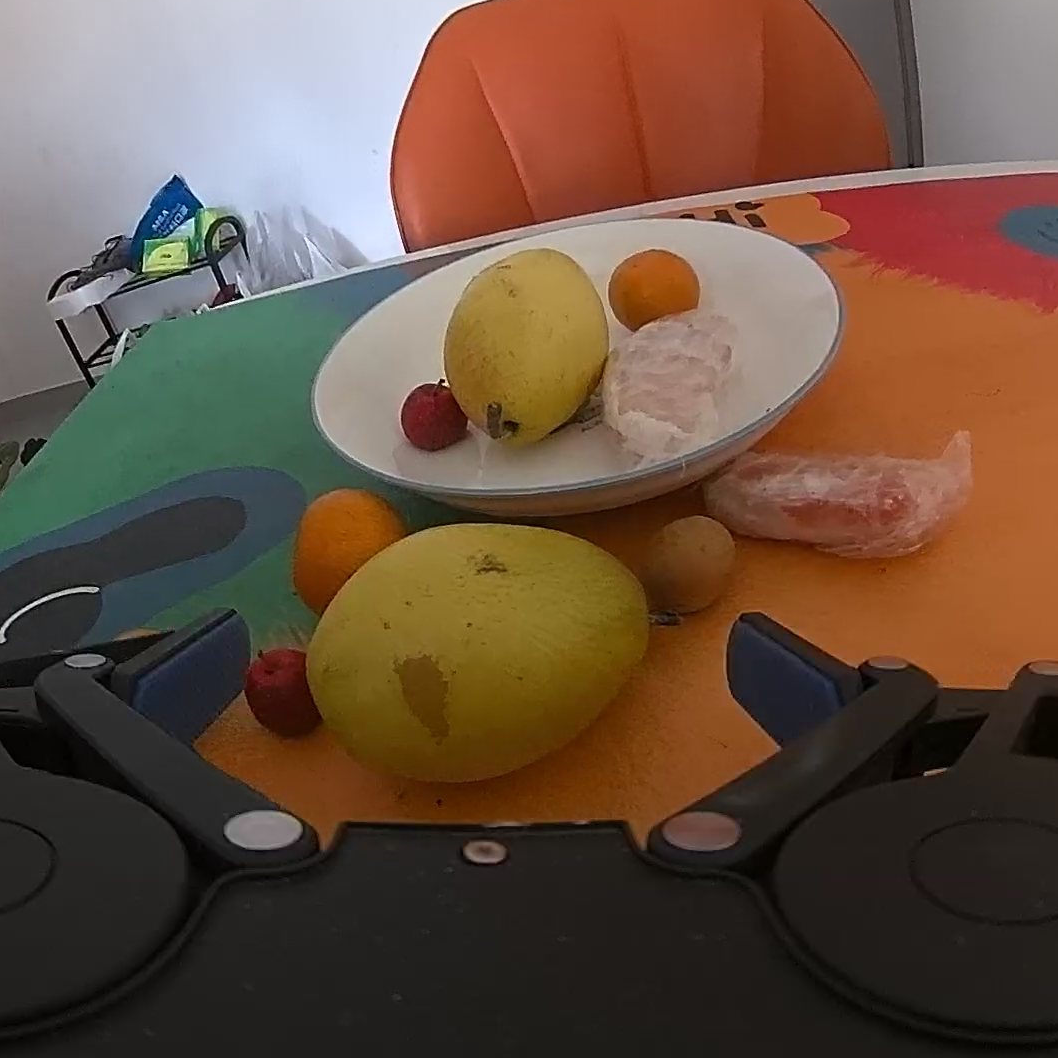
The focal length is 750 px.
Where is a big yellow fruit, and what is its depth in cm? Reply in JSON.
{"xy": [479, 649], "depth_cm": 14.4}
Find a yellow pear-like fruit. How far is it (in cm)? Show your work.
Position in the image: (529, 346)
Endpoints: (457, 401), (595, 287)
Span in pixels = √((595 − 457)² + (401 − 287)²) = 179 px
Physical span ≈ 6.4 cm
Depth = focal length × physical span ÷ span in pixels = 750 × 6.4 ÷ 179 = 26.8 cm
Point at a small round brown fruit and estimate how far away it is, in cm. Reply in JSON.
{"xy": [689, 564], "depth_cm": 19.1}
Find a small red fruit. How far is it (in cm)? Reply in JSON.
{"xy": [431, 414], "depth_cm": 27.7}
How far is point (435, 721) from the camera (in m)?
0.143
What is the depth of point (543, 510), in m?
0.217
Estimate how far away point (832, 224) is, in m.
0.386
